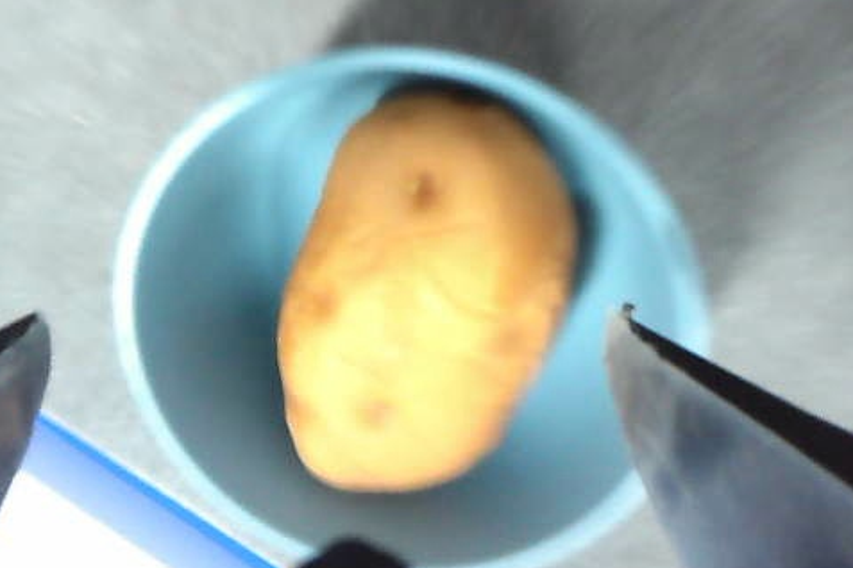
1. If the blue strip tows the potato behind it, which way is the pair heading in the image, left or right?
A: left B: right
A
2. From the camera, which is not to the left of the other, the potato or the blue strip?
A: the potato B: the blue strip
A
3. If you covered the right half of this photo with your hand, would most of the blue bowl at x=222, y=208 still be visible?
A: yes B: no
A
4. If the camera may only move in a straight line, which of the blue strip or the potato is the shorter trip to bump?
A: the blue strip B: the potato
B
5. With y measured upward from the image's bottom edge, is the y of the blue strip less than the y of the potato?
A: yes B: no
A
